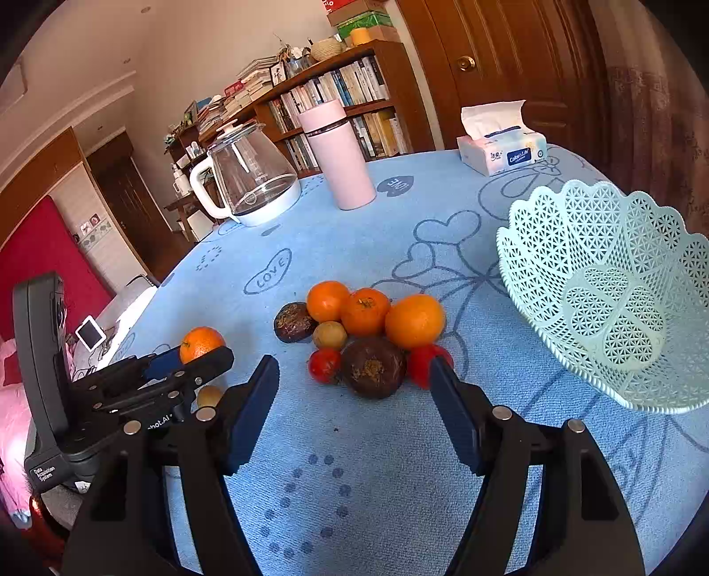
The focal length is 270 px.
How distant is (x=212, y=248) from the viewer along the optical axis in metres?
0.47

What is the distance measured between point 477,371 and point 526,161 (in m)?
0.35

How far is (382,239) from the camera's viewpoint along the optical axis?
0.31m

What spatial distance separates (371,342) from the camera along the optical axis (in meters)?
0.18

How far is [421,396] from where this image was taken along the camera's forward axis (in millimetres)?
162

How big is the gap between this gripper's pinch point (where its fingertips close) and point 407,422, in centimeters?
6.0

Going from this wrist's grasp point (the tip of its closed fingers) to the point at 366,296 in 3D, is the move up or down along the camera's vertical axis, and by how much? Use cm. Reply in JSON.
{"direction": "up", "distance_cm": 3.2}

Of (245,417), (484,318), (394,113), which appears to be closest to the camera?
(245,417)

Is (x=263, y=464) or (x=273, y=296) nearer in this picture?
(x=263, y=464)

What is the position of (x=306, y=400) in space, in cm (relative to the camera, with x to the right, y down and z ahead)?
(-3.3, 8.1, 18.8)

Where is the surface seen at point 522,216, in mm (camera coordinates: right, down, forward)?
(135, -58, 180)

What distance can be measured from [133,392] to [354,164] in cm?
36.5

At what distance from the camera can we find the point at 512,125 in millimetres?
319

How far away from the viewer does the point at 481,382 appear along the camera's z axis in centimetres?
15.2

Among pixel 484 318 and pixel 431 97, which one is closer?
pixel 484 318

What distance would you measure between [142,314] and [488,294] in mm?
543

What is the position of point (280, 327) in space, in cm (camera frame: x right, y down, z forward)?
(-6.2, 3.2, 23.0)

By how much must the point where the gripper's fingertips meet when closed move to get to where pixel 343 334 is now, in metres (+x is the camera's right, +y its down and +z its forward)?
(-0.007, -0.003, 0.077)

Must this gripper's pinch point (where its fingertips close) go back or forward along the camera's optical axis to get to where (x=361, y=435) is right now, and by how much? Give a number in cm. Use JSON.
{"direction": "forward", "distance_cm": 2.5}

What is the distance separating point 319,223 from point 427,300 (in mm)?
256

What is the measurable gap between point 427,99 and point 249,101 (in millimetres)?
957

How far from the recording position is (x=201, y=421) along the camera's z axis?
0.224ft

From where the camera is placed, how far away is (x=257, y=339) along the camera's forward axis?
10.08 inches

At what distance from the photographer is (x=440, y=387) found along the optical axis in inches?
3.78

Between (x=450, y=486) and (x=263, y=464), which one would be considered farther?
(x=263, y=464)

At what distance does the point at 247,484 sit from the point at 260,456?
0.98 inches

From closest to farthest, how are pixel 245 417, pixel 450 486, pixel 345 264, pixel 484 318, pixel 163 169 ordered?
1. pixel 245 417
2. pixel 450 486
3. pixel 484 318
4. pixel 345 264
5. pixel 163 169
